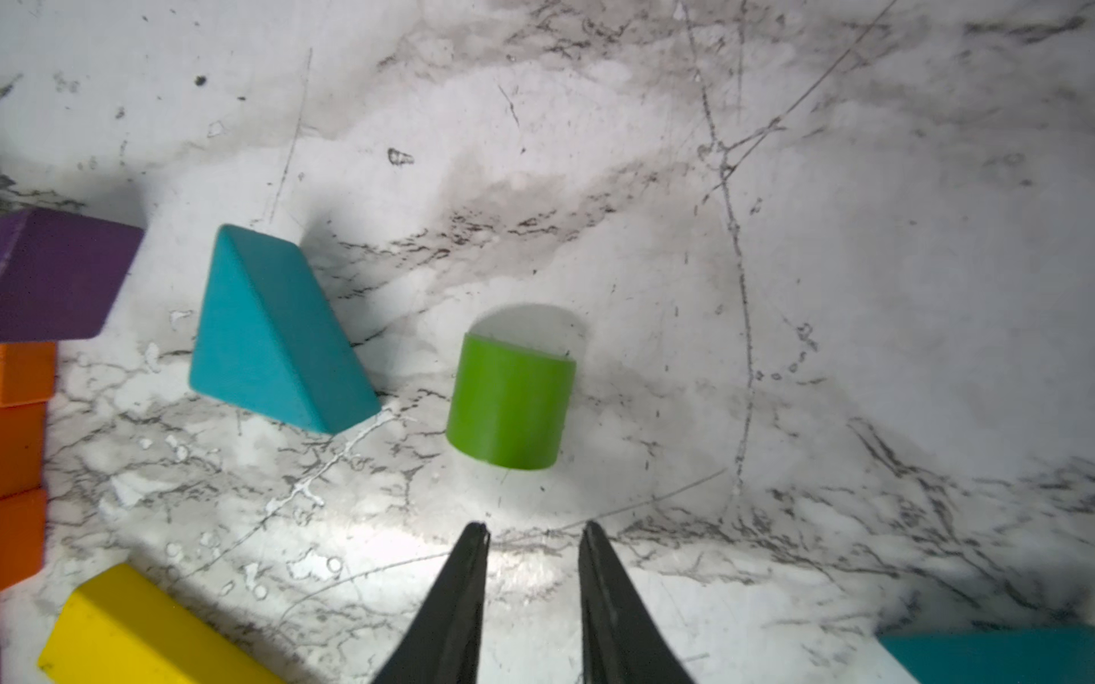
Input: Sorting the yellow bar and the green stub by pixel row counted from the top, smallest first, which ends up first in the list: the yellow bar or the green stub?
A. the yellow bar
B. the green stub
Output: B
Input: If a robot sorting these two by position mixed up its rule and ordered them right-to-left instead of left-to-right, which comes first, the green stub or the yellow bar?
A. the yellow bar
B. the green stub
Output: B
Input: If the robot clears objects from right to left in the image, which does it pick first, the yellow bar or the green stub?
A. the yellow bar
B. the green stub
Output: B
